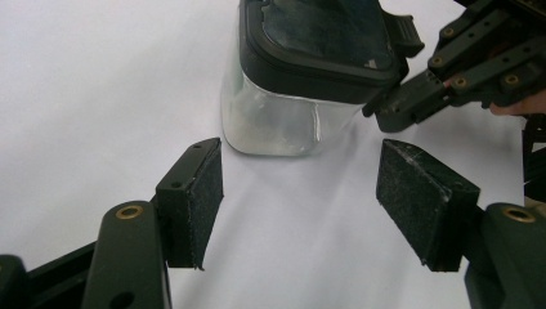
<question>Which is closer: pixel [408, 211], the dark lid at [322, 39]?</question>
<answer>pixel [408, 211]</answer>
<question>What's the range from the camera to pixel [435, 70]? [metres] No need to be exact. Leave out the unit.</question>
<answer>0.17</answer>
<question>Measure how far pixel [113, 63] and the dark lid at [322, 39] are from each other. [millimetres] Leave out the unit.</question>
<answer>145</answer>
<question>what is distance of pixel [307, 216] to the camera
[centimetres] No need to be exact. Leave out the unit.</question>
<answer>18</answer>
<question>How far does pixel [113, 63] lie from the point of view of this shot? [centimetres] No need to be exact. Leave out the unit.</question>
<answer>19</answer>
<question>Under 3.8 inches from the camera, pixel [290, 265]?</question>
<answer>No</answer>
